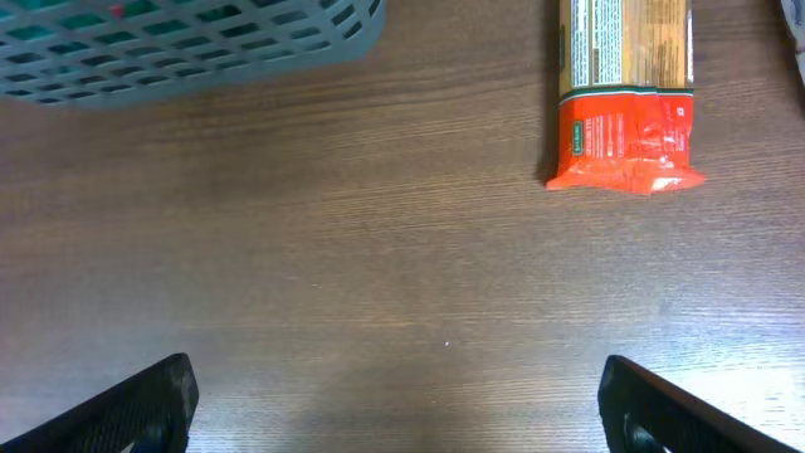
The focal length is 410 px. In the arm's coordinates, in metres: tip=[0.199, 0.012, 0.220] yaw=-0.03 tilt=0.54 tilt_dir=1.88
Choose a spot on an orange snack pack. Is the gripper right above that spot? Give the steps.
Orange snack pack: pixel (627, 37)
Spot straight below the gripper: (458, 292)
Error right in the image ≈ 0.118 m
Error up in the image ≈ 0.180 m
Image right, in the arm's axes = (cos(yaw), sin(yaw)) = (cos(-0.03), sin(-0.03)) = (1.000, -0.030)
Image up, in the arm's axes = (-sin(yaw), cos(yaw)) = (0.030, 1.000)
Move = error right × image right + error up × image up = 0.118 × (1.000, -0.030) + 0.180 × (0.030, 1.000) = (0.123, 0.176) m
Goal = tip + move = (0.199, 0.012) + (0.123, 0.176) = (0.322, 0.188) m
Distance to move = √(0.123² + 0.176²) = 0.215 m
Lined up (within 0.02 m)? 0.215 ≥ 0.02, so no
